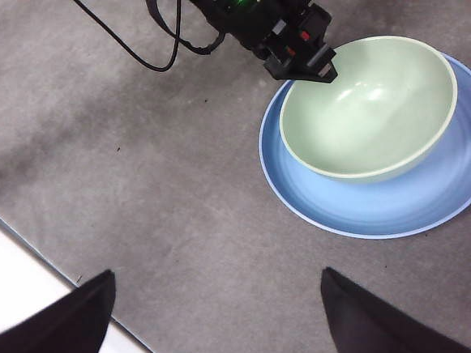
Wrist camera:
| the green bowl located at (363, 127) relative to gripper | 5.4 inches right, 0.2 inches up, 9.5 inches forward |
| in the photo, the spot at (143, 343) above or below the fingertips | Below |
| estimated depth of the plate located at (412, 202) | 12.5 inches |
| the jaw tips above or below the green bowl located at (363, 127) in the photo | Below |
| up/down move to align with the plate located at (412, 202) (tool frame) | 2.0 inches down |
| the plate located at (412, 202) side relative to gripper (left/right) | Right |
